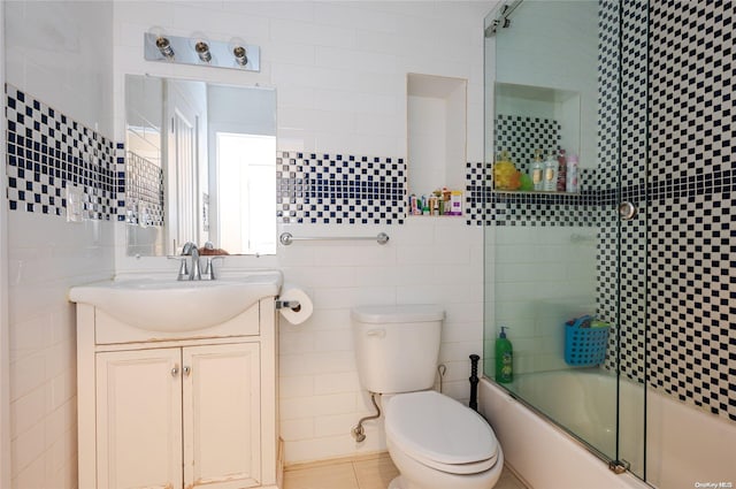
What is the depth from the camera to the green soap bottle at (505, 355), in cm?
177.9
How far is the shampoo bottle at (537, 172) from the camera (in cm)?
161.7
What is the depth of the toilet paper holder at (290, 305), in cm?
145.6
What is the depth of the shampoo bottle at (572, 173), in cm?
148.4
